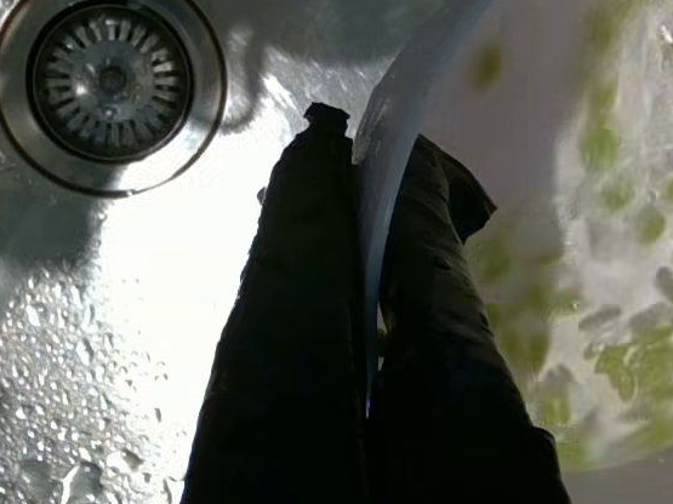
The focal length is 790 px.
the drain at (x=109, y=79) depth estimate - 0.379 m.
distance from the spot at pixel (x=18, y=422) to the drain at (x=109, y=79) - 0.192 m.
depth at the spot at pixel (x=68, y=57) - 0.371 m.
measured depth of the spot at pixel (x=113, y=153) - 0.389 m.
